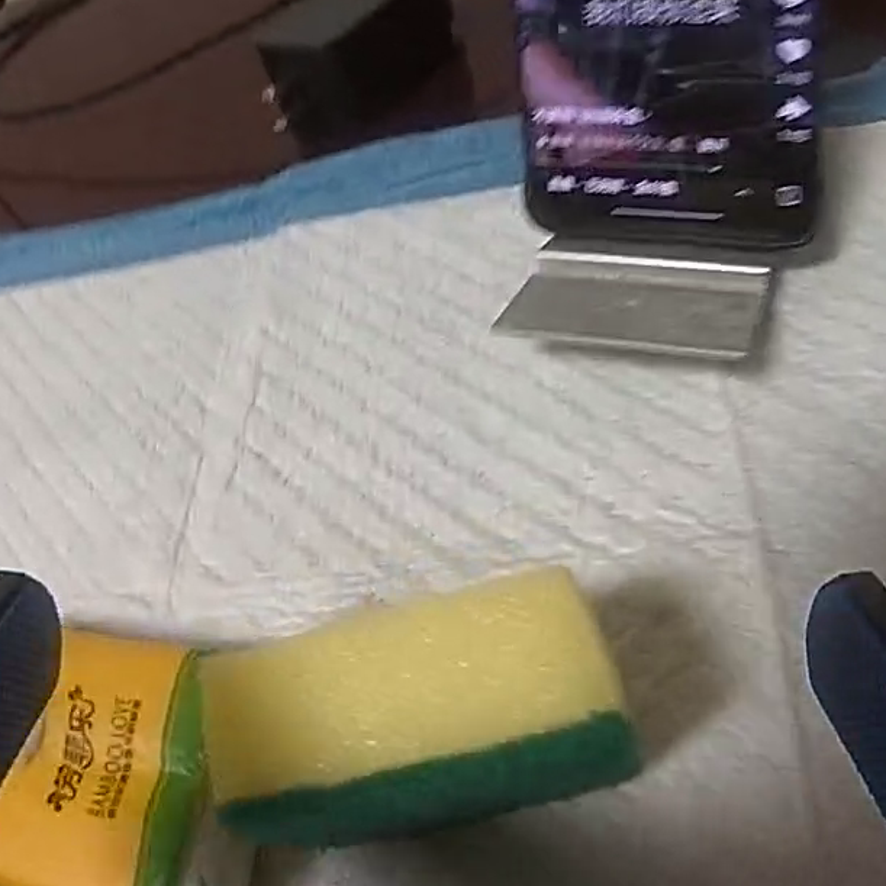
Quick one: the yellow-green sponge or the stand, which is farther out from the camera?
1. the yellow-green sponge
2. the stand
Answer: 2
How far is the yellow-green sponge near x=427, y=714 away from the charger near x=355, y=50?
1. 152 mm
2. 235 mm
3. 98 mm
Answer: 2
What would a ruler say the stand is, lengthwise?
1. 56 mm
2. 35 mm
Answer: 1
